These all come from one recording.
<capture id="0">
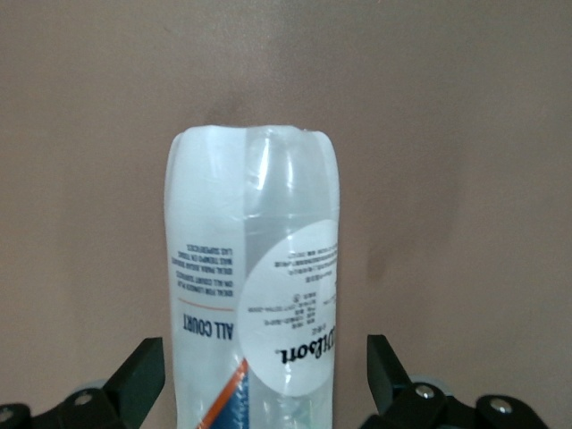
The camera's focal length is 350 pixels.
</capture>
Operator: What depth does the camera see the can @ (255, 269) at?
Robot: Maybe 5.0 inches.
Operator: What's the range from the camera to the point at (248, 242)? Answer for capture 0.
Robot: It's about 4.9 inches away.
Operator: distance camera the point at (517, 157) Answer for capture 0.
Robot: The depth is 7.5 inches.
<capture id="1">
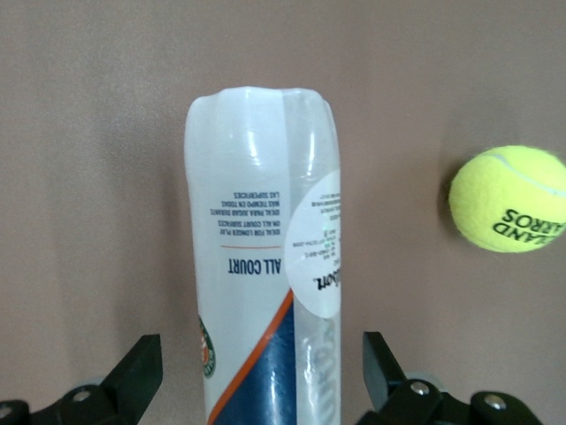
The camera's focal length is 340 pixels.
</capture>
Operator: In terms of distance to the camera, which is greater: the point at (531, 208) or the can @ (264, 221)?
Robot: The point at (531, 208) lies farther out.
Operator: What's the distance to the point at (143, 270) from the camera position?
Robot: Looks like 7.9 inches.
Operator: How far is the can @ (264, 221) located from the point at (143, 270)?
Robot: Approximately 3.9 inches.
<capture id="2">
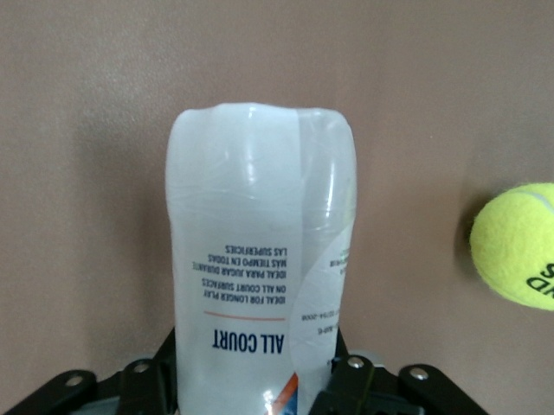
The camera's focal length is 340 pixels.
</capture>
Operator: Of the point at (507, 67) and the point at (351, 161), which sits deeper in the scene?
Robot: The point at (507, 67), it's more distant.
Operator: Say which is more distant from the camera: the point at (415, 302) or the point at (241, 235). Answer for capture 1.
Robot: That would be the point at (415, 302).
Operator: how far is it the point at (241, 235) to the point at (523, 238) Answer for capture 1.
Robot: Estimated: 6.8 inches.
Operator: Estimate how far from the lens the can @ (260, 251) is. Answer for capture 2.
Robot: It's roughly 4.0 inches from the lens.
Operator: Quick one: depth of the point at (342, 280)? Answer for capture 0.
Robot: Estimated at 7.7 inches.
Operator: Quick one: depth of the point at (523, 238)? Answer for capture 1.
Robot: The camera is 8.0 inches from the point at (523, 238).
